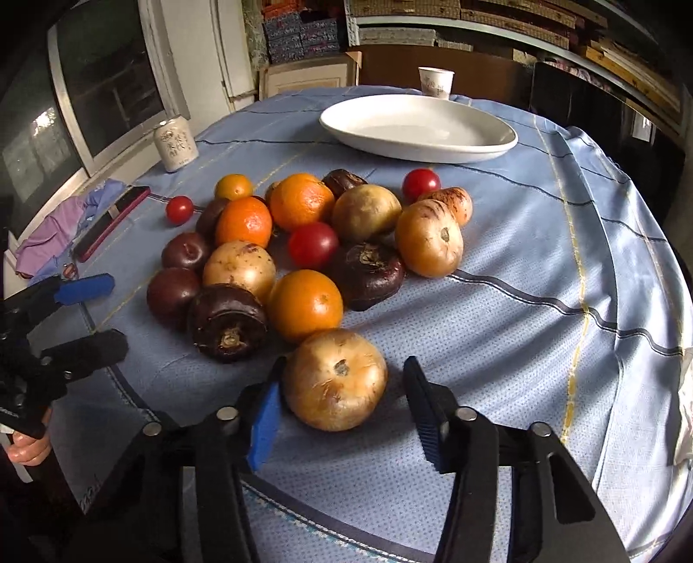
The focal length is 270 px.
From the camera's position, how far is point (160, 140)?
286 mm

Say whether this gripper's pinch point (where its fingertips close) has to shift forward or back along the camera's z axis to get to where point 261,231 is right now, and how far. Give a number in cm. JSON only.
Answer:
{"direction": "forward", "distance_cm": 3.5}

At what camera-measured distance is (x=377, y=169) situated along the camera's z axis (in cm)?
24.9

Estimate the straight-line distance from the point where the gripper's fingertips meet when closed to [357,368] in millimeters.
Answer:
30

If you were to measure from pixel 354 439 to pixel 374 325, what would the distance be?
61mm

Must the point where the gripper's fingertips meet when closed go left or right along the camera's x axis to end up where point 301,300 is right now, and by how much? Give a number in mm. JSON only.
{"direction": "left", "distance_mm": 22}

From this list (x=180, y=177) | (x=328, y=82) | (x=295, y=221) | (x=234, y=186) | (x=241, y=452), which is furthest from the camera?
(x=328, y=82)

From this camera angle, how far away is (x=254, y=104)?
1.787 feet

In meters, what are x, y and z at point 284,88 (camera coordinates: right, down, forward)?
(-0.369, -1.199, 1.175)

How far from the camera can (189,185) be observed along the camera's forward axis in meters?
0.290

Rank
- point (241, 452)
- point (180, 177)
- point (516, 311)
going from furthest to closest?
point (180, 177) > point (516, 311) > point (241, 452)

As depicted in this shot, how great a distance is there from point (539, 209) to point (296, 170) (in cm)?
25.4

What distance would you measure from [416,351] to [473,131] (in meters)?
0.351

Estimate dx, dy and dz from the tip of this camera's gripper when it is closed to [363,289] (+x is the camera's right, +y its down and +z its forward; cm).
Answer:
(0.7, -4.0, 1.1)

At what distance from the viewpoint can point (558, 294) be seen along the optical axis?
0.461 ft

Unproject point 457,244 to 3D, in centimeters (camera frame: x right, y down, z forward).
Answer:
(6.5, -3.0, 14.7)

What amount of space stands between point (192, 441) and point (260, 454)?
0.073 ft

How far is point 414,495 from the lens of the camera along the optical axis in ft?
0.279

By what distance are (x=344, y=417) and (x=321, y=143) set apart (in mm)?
328

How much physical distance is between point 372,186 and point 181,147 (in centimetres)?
36.1

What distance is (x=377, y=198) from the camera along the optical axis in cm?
15.4

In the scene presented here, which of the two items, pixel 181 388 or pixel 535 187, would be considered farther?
pixel 535 187

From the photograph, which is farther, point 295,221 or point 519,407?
point 295,221

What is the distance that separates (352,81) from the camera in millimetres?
1042

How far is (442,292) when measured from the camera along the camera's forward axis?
6.05 inches

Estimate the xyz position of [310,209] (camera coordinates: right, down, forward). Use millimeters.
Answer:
(-25, -56, 167)

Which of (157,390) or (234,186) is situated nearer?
(157,390)
